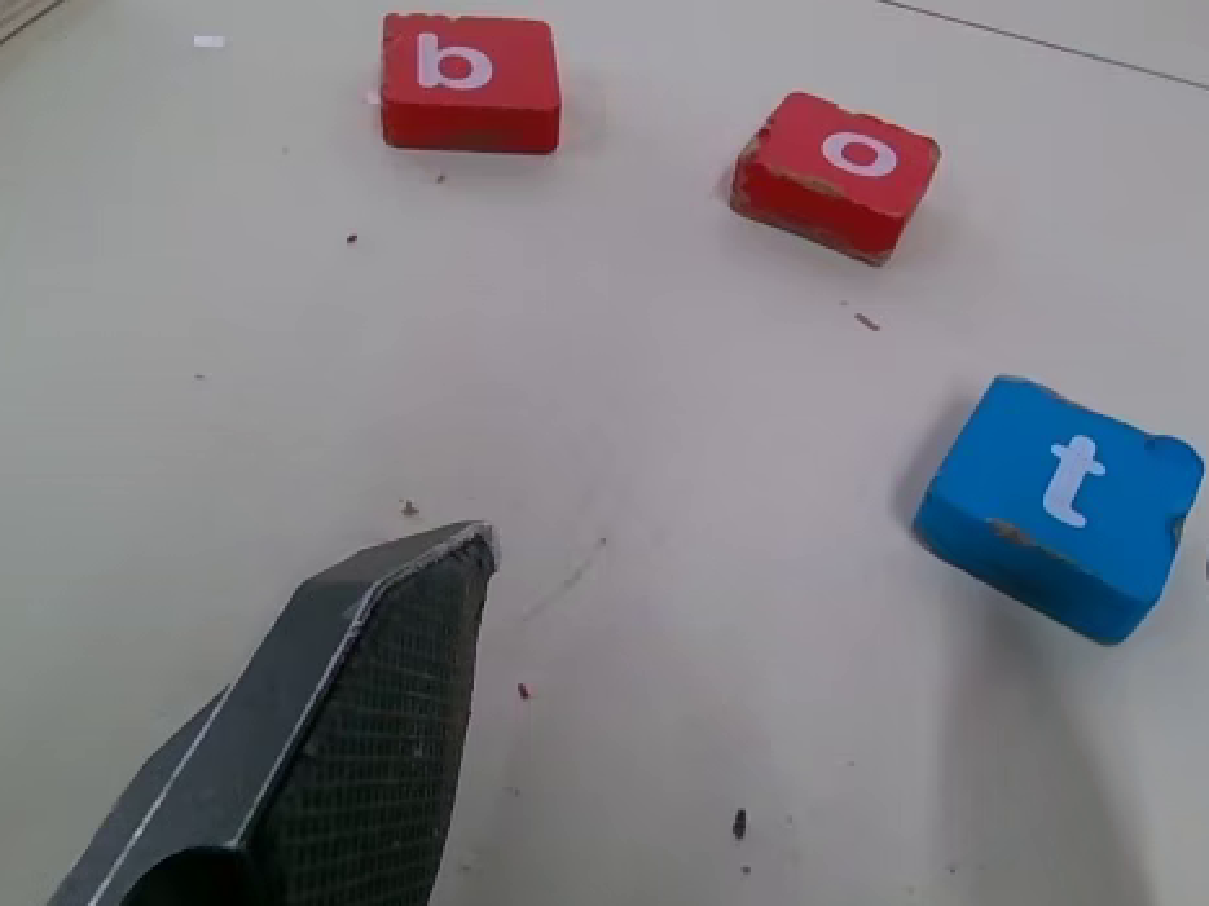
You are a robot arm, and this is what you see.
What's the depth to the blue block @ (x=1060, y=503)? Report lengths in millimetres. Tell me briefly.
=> The camera sees the blue block @ (x=1060, y=503) at a depth of 130 millimetres.
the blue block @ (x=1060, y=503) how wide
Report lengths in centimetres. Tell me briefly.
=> The real-world width of the blue block @ (x=1060, y=503) is close to 3.0 centimetres.
